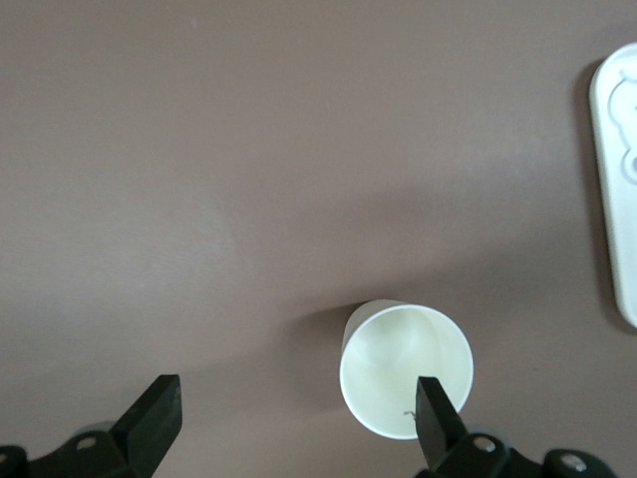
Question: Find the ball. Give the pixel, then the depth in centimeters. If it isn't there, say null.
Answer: null

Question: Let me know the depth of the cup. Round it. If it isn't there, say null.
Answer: The cup lies at roughly 30 centimetres from the camera.

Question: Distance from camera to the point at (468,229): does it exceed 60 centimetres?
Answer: No

